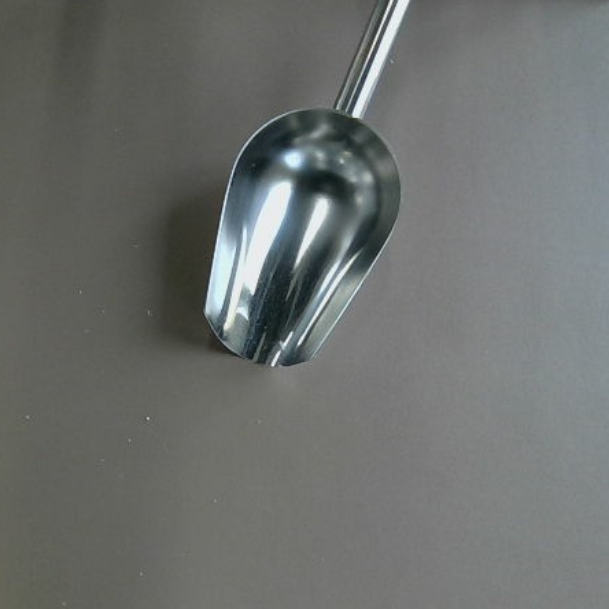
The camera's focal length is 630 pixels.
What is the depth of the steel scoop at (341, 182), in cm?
35.7
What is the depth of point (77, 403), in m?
0.38
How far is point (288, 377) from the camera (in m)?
0.38
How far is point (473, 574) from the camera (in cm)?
36.4
